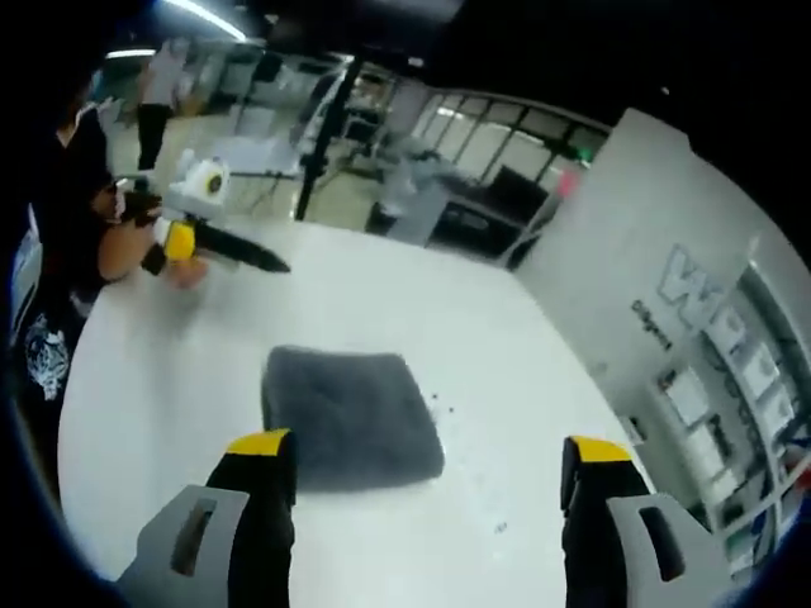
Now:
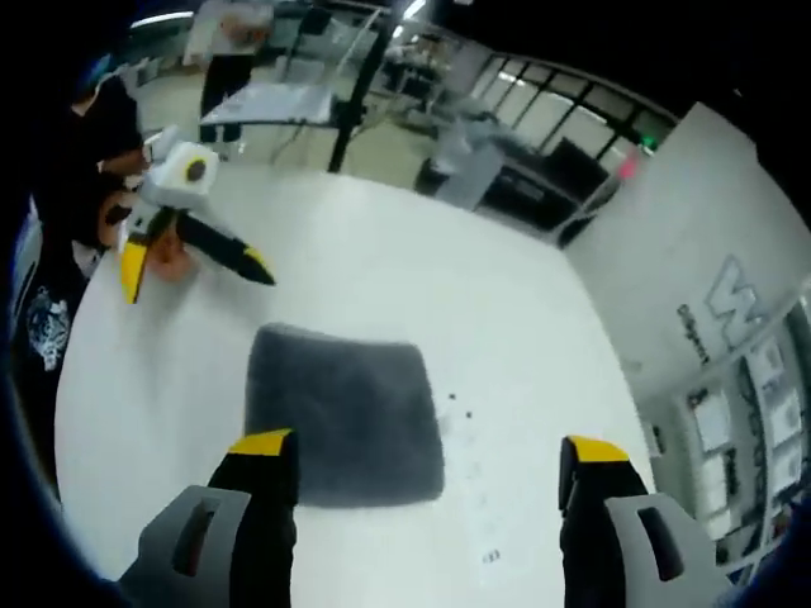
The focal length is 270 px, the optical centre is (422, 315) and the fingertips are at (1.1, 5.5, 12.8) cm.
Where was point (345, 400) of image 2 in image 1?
[351, 400]
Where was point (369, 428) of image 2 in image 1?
[372, 425]
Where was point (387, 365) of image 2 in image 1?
[379, 372]
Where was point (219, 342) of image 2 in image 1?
[228, 360]
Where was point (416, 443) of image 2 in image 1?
[413, 435]
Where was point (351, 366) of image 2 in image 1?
[351, 375]
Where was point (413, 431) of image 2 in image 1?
[410, 425]
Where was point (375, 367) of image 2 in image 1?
[370, 375]
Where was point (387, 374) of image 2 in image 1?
[380, 380]
